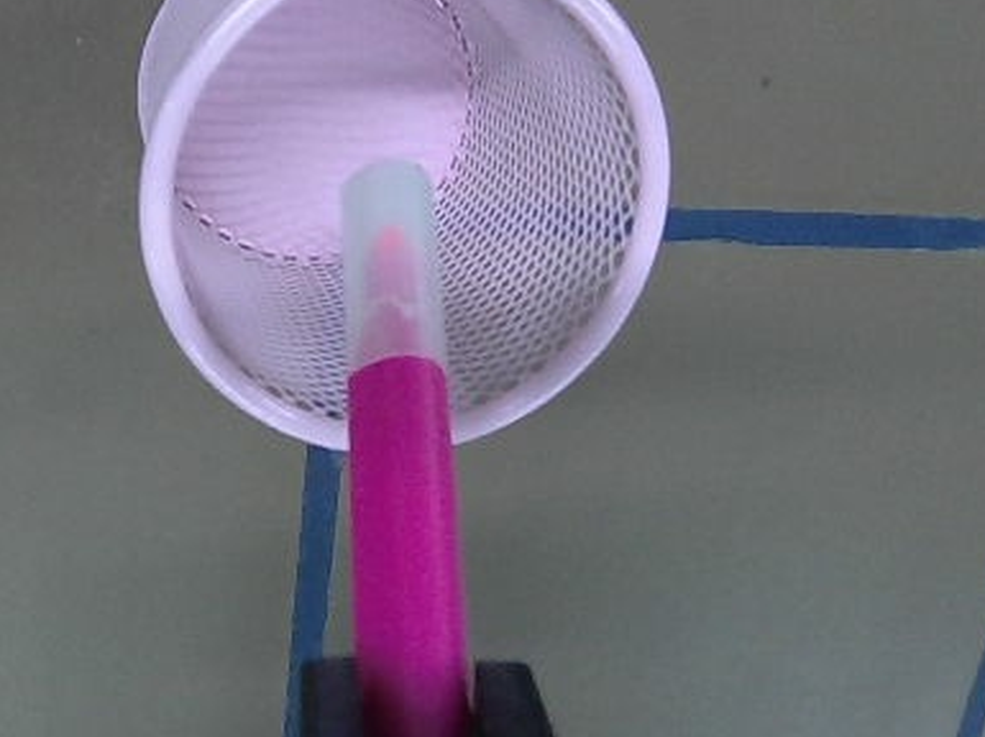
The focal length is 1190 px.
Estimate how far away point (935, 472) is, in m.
0.367
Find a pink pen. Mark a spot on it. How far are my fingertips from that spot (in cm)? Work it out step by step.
Where the fingertips would meet: pixel (414, 735), depth ≈ 16.0 cm
Pink pen: pixel (402, 513), depth ≈ 16.2 cm
Forward = object depth − fingertip depth = 16.2 − 16.0 = 0.2 cm
Right of the fingertips ≈ -0.2 cm
Down from the fingertips ≈ -3.0 cm
Distance = √(forward² + right² + down²) = √(0.2² + (-0.2)² + (-3.0)²) = 3.0 cm
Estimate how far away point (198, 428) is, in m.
0.311
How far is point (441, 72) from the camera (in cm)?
28.3
